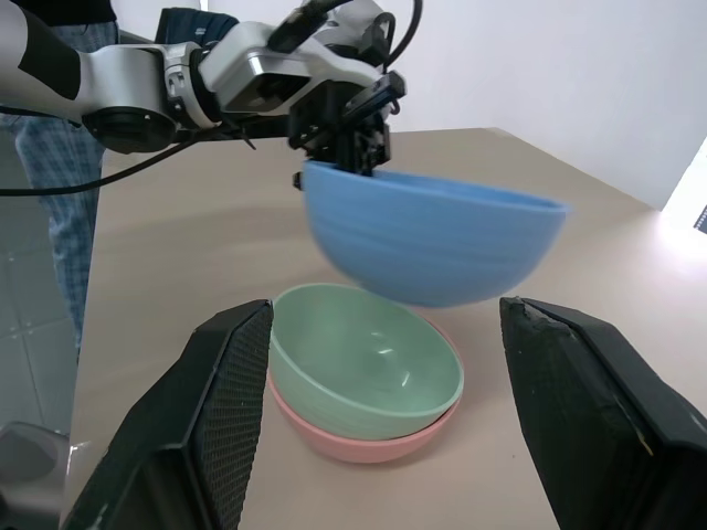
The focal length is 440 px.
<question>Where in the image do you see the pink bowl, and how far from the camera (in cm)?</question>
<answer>column 367, row 452, 25 centimeters</answer>
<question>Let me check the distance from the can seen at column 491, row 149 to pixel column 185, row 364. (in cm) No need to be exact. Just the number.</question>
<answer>no can visible</answer>
